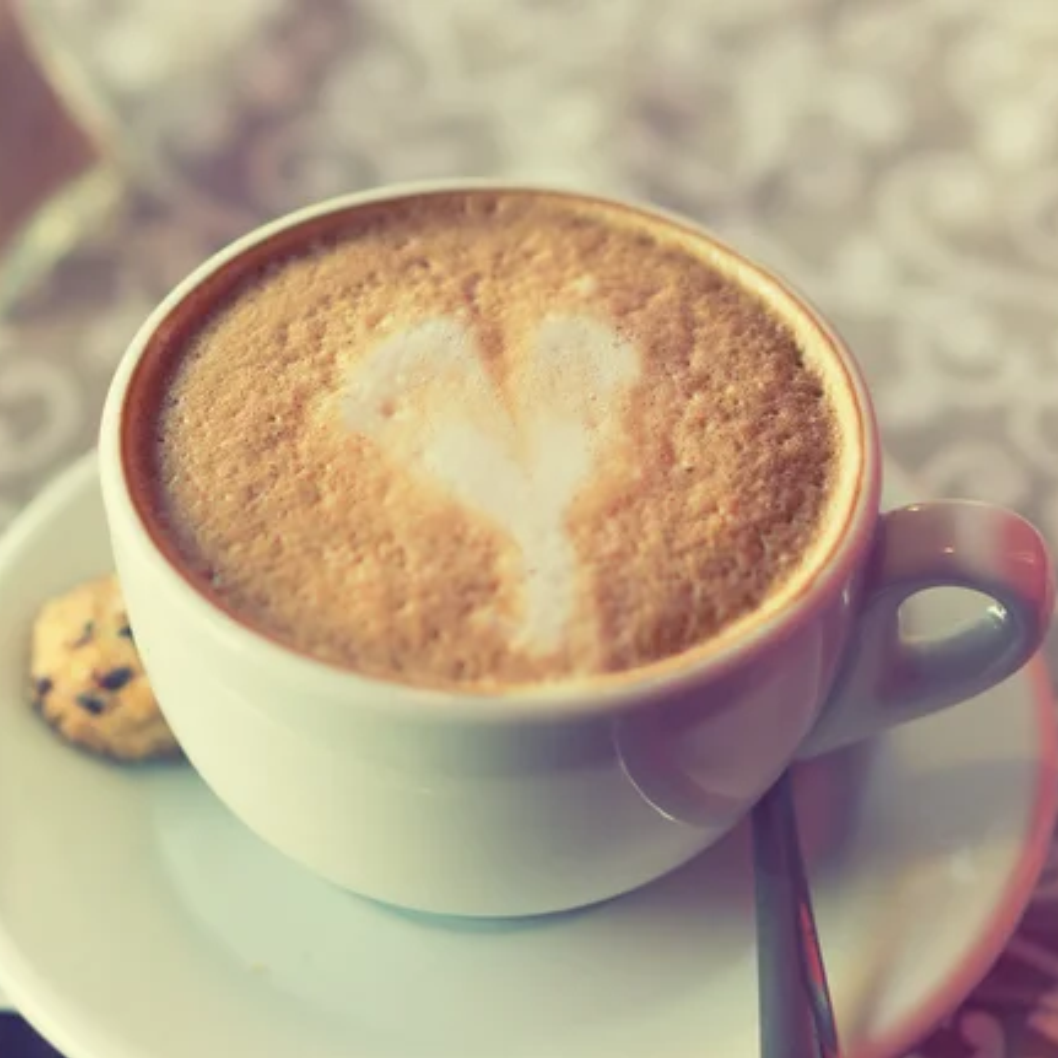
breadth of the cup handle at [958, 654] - 2.4 cm
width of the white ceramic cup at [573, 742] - 9.1 cm
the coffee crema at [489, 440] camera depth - 29.7 cm
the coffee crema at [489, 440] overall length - 9.3 cm
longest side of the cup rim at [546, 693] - 9.2 cm
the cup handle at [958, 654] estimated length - 4.2 cm
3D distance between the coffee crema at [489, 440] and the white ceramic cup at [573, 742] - 4.7 cm
